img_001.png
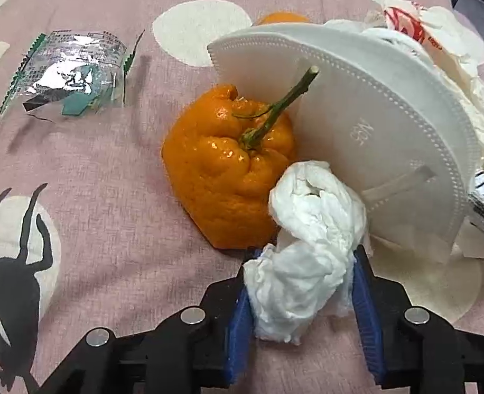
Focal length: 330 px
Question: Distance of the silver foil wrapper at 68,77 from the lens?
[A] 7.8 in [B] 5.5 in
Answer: B

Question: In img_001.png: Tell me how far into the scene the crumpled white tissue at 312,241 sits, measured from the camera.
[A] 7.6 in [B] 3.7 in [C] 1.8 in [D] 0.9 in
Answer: B

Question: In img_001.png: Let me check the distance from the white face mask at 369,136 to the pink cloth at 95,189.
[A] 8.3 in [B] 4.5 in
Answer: B

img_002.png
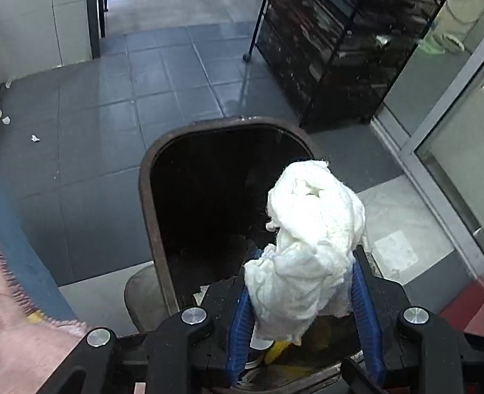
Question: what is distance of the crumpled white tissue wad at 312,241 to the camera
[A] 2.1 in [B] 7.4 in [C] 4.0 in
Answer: C

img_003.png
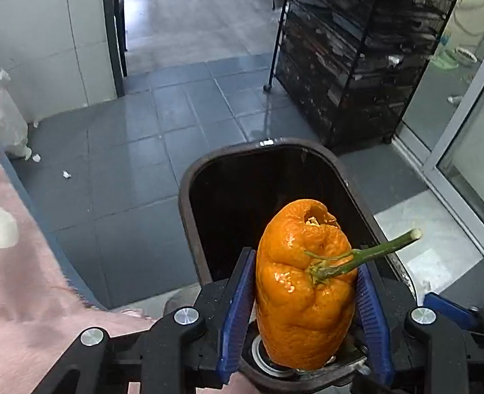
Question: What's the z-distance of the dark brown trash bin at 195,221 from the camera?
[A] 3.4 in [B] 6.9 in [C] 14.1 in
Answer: C

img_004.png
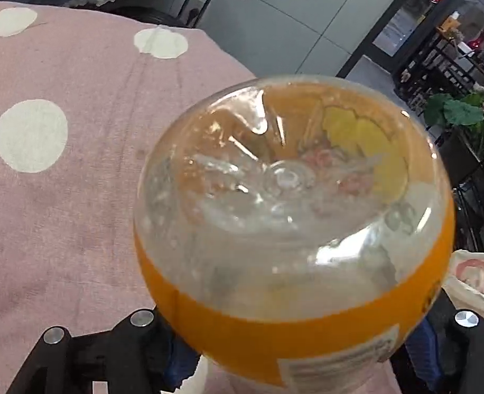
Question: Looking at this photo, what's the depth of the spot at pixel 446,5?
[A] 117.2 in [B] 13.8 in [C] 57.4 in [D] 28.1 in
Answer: A

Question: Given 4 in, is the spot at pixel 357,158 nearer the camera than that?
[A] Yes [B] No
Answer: A

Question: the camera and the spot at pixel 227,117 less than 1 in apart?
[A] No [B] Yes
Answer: A

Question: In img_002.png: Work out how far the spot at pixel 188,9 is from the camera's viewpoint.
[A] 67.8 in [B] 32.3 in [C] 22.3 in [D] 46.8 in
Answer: A

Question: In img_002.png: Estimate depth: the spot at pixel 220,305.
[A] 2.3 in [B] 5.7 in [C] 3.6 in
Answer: C

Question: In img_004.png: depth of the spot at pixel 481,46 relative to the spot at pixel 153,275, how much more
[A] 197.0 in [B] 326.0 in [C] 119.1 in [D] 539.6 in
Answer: C

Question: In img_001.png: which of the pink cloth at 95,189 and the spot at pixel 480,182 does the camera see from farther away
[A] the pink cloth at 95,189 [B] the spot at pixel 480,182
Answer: A

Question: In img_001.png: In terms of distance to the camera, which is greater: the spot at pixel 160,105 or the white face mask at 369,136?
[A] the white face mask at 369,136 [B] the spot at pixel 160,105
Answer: B

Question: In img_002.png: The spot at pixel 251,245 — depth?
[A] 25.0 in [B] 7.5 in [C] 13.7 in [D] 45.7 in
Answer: A

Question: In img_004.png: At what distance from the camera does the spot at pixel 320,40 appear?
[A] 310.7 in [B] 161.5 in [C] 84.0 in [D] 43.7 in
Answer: D

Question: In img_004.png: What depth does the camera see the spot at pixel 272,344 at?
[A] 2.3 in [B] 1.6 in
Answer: A

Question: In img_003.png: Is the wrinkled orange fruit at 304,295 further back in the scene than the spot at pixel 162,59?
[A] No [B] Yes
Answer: A

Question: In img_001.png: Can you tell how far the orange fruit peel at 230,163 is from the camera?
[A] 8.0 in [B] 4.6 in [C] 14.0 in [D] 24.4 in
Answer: B

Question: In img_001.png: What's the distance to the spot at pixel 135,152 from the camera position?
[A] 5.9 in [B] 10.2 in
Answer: A

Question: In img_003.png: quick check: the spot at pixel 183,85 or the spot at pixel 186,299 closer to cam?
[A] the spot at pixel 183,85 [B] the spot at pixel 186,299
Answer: B

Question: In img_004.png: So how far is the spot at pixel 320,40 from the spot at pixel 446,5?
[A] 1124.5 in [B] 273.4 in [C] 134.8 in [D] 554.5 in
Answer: C

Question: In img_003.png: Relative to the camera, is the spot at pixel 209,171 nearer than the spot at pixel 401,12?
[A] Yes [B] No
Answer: A

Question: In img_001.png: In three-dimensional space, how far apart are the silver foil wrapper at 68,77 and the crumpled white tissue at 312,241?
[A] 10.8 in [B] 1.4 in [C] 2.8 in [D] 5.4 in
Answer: D

